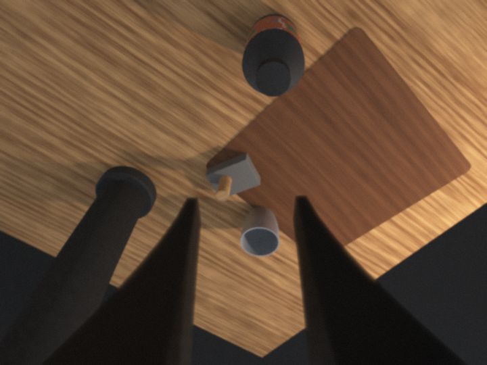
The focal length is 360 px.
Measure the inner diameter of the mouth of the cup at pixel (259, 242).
Around 2.1 inches.
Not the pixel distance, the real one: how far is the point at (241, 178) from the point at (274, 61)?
Around 9.4 inches.
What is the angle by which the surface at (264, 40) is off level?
Around 60°.
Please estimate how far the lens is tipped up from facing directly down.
Around 34°.
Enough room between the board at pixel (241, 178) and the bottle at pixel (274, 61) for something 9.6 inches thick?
No.
